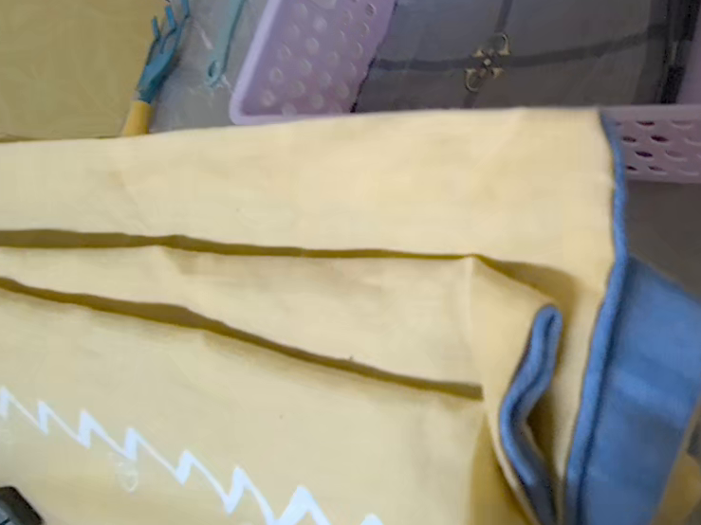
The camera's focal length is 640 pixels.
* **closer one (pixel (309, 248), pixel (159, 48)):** Pixel (309, 248)
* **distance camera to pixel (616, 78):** 29.8 cm
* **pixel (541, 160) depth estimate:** 9.1 cm
